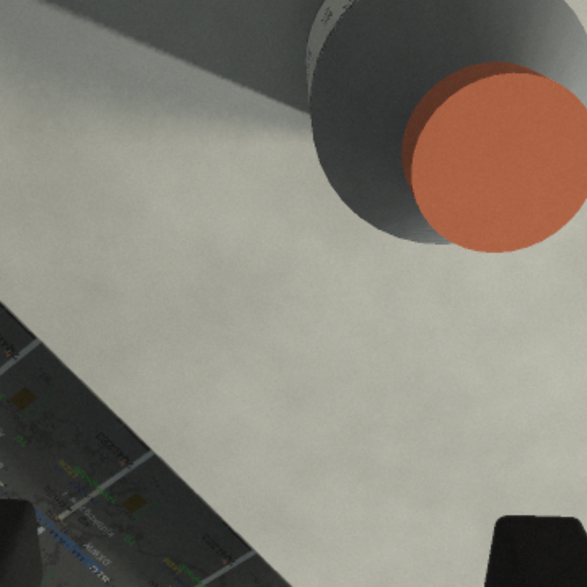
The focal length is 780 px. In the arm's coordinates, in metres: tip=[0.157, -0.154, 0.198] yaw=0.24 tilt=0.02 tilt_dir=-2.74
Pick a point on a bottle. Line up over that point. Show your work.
Bottle: at (470, 131)
Spot straight below the gripper: (283, 161)
Offset right in the picture ≈ 0.031 m
Offset up in the picture ≈ 0.044 m
Picture right, in the arm's axes = (cos(yaw), sin(yaw)) = (cos(0.24), sin(0.24)) = (0.971, 0.238)
Picture up, in the arm's axes = (-sin(yaw), cos(yaw)) = (-0.238, 0.971)
Move = offset right * picture right + offset up * picture up = 0.031 * (0.971, 0.238) + 0.044 * (-0.238, 0.971) = (0.020, 0.050) m
Target = tip + move = (0.157, -0.154) + (0.020, 0.050) = (0.177, -0.104) m
Length of the move = sqrt(0.020^2 + 0.050^2) = 0.054 m
Lined up before moving (within 0.02 m)? 0.054 >= 0.02, so no
